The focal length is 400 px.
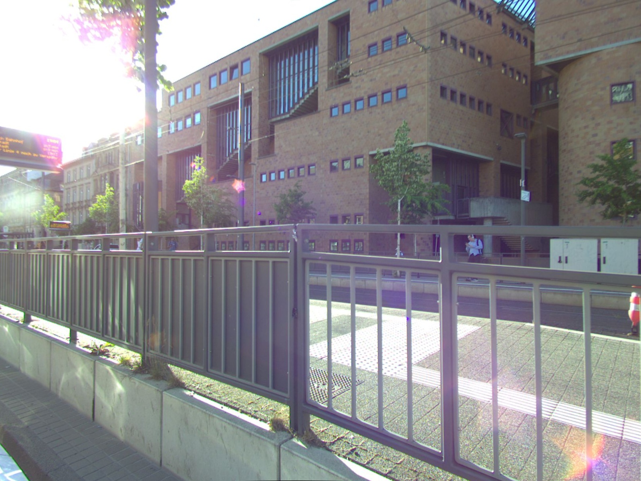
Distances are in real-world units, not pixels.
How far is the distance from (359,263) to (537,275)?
6363 millimetres

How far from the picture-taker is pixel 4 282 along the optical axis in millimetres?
5140

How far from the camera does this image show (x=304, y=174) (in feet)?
114

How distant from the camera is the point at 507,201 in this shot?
101 ft

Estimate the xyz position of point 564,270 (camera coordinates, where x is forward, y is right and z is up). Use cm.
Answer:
(1216, 713, -85)

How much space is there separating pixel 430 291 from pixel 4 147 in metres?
11.1

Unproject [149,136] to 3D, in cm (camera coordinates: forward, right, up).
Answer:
(306, -134, 79)

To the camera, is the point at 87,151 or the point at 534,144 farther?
the point at 87,151

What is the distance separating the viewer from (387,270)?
1597 centimetres

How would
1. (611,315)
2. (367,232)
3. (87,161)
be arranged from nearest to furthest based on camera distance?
1. (611,315)
2. (367,232)
3. (87,161)

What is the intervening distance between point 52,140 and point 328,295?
7925 millimetres

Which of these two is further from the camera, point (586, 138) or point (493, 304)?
point (586, 138)

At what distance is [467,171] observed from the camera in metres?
33.1

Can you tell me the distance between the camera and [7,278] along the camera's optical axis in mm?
5028

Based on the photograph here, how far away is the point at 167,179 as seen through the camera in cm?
4896

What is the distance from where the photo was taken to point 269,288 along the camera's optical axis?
13.4m

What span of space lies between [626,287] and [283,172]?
28.4m

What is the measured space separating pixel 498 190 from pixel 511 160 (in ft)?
11.2

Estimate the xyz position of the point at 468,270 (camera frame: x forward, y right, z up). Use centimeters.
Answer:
(1374, 496, -97)

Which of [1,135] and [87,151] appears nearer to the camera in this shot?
[1,135]

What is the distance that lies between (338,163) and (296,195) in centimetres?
455

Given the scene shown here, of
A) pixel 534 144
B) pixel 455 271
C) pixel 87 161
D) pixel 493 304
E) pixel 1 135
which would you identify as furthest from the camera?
pixel 87 161

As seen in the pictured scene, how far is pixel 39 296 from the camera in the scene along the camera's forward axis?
13.7 feet
